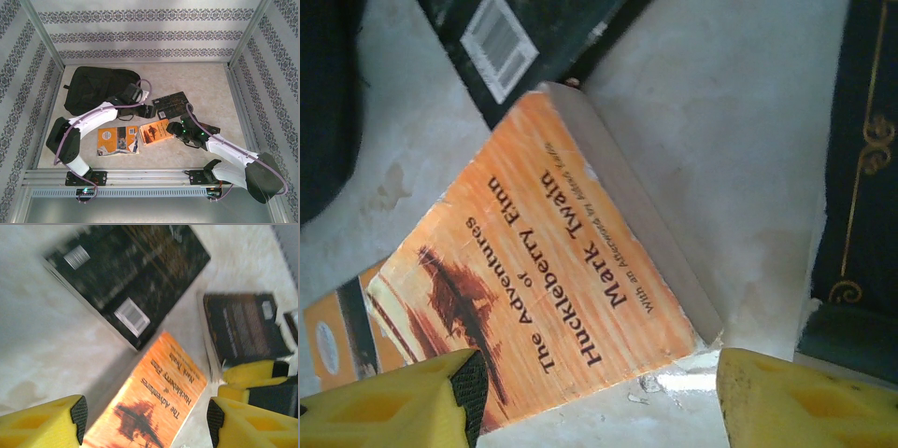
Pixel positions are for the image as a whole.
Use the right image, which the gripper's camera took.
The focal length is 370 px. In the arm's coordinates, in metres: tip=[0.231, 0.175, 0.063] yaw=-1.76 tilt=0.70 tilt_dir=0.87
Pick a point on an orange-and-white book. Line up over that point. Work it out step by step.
Orange-and-white book: at (338, 336)
Where the gripper would land: (658, 327)
Gap right in the image ≈ -0.312 m
Gap up in the image ≈ -0.085 m
Image right, in the arm's axes = (cos(yaw), sin(yaw)) = (cos(-1.76), sin(-1.76)) = (-0.188, -0.982)
Image up, in the arm's axes = (-sin(yaw), cos(yaw)) = (0.982, -0.188)
Move = gap right · image right + gap up · image up = -0.312 · (-0.188, -0.982) + (-0.085) · (0.982, -0.188) = (-0.025, 0.322) m
New position = tip + move = (0.231, 0.175) + (-0.025, 0.322) = (0.206, 0.497) m
Length of the move = √((-0.025)² + 0.322²) = 0.323 m
Lined up before the move (within 0.02 m)? 0.323 ≥ 0.02, so no
